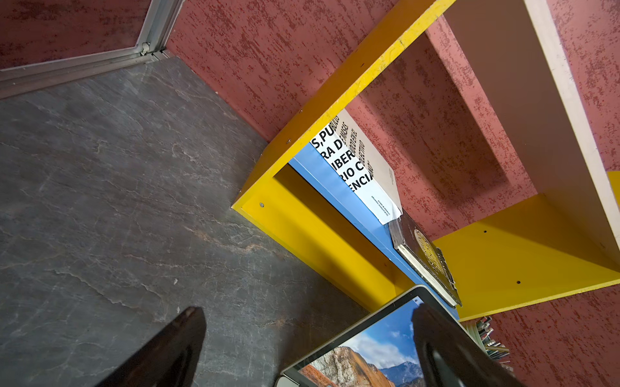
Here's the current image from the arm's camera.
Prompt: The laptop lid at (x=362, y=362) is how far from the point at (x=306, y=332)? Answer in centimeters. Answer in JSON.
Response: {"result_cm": 10.9}

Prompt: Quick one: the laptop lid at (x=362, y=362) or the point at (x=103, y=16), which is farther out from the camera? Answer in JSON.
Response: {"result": "point at (x=103, y=16)"}

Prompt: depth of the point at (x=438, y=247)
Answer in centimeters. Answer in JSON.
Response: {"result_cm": 55.6}

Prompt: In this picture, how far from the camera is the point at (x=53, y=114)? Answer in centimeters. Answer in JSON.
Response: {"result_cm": 24.7}

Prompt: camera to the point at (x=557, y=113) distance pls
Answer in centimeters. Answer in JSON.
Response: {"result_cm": 23.9}

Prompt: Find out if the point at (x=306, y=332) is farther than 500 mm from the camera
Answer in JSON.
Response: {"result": false}

